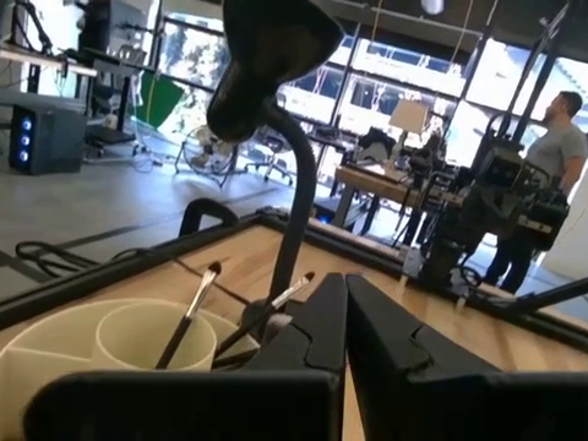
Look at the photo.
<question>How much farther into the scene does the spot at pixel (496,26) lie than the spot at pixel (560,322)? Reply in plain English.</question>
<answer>Depth-wise, the spot at pixel (496,26) exceeds the spot at pixel (560,322) by 3.173 m.</answer>
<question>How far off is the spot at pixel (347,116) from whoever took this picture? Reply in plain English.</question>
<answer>The spot at pixel (347,116) is at a depth of 4.220 m.</answer>
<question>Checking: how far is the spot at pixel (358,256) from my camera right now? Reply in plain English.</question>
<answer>The spot at pixel (358,256) has a depth from the camera of 0.774 m.</answer>
